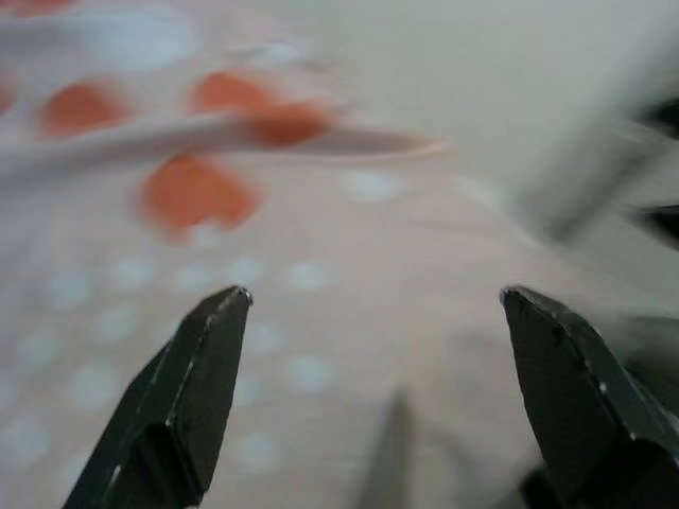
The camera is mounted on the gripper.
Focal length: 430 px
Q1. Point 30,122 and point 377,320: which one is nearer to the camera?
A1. Point 377,320.

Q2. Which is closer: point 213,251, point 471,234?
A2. Point 213,251.

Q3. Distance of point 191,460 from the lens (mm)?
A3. 73 mm.

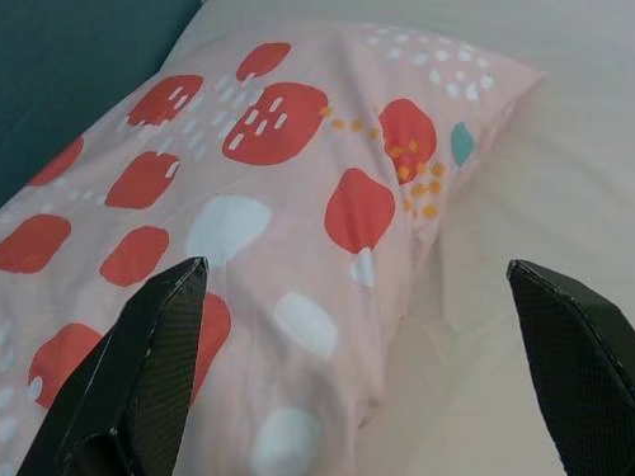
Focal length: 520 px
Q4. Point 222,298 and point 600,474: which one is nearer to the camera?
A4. Point 600,474.

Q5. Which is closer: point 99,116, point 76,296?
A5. Point 76,296.

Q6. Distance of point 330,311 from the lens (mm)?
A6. 310 mm.

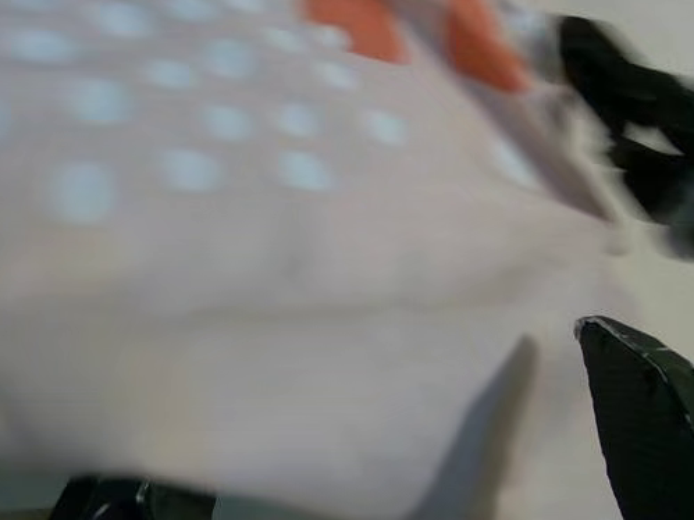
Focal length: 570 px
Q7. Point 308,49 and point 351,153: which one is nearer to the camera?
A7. Point 351,153.

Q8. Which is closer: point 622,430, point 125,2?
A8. Point 622,430.

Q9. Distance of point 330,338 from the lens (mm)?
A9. 89 mm.

